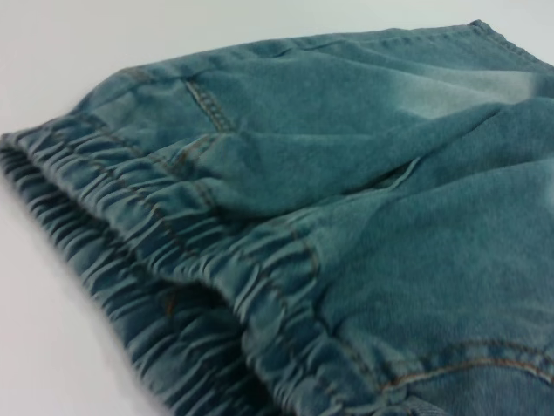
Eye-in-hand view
the surface at (227,354) depth from viewpoint (cm) = 20.3
the surface at (92,282) distance from viewpoint (cm) = 21.2
the surface at (318,94) distance from viewpoint (cm) = 35.3
